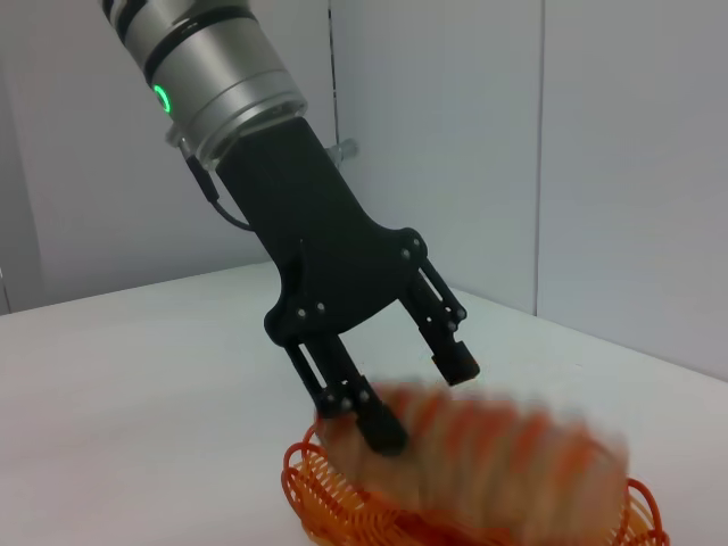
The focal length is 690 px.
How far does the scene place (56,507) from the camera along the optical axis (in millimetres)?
433

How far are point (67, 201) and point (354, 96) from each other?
40.2 centimetres

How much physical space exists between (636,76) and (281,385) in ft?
1.261

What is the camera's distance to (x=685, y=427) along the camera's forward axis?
1.586ft

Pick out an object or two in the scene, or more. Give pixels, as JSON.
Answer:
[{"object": "bread", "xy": [499, 460]}]

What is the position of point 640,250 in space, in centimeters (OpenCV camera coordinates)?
(22.6, -2.0, 58.2)

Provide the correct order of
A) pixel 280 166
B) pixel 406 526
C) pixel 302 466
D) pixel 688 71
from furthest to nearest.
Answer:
1. pixel 688 71
2. pixel 302 466
3. pixel 406 526
4. pixel 280 166

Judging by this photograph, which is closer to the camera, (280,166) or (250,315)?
(280,166)

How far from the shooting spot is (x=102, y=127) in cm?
87.9

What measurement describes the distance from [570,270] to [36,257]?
66.0 centimetres

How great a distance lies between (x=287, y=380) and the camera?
0.595m

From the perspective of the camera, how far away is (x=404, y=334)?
0.685 meters

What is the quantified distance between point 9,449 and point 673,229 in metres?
0.531

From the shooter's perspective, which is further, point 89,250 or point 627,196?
point 89,250

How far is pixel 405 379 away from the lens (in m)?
0.583

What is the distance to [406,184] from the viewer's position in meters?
0.882

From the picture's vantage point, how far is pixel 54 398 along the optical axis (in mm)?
590

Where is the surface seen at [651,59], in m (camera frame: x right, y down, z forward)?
(0.217, -0.167, 0.541)
